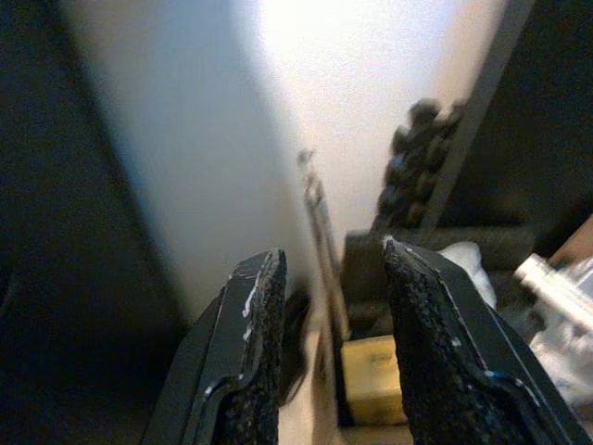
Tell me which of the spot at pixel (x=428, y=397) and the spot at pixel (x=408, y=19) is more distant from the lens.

The spot at pixel (x=408, y=19)

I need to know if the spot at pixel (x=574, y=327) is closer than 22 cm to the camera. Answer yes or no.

No

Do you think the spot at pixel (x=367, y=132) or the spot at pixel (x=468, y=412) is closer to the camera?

The spot at pixel (x=468, y=412)

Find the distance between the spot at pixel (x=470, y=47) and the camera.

42.7 cm

